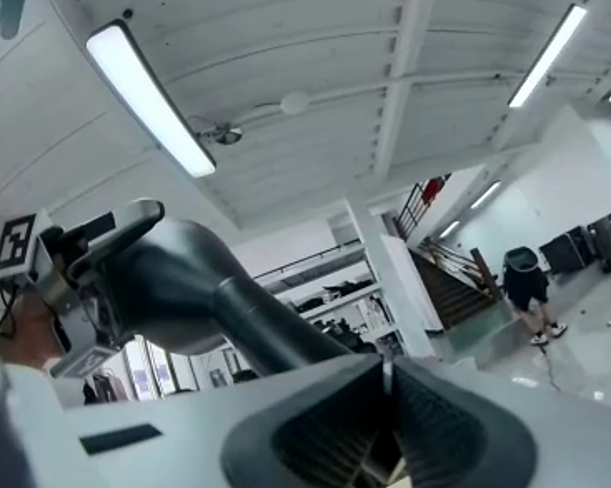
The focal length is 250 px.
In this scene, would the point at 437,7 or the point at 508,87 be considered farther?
the point at 508,87

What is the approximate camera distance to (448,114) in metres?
2.32

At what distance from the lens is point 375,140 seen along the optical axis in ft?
8.41

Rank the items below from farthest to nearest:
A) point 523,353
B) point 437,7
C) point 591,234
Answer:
point 591,234
point 523,353
point 437,7

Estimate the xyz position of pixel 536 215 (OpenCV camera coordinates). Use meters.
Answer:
(4.365, -0.537, 3.426)

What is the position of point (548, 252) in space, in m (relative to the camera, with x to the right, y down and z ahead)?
(4.169, 0.196, 3.020)

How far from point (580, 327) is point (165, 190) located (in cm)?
445.0

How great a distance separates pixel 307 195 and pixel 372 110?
137.8cm

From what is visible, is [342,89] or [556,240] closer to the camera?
[342,89]

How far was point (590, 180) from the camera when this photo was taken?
7.058ft

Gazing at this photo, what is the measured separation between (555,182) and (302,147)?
14.100 ft

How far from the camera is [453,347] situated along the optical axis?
10.950 ft

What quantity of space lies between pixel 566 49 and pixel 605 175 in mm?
2082

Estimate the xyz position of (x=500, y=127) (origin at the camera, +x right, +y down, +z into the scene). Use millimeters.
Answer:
(2727, -1759, 2678)

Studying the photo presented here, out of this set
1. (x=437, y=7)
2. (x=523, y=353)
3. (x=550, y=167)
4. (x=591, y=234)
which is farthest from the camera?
(x=550, y=167)

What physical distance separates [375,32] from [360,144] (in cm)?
126.7

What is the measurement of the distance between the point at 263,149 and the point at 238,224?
1.17m

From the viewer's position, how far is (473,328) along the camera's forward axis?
353.3cm

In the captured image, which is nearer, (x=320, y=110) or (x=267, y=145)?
(x=320, y=110)

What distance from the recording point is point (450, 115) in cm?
235.1

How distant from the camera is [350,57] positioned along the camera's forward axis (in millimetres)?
1578

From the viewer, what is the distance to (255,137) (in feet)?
7.12

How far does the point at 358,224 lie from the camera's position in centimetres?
296.4
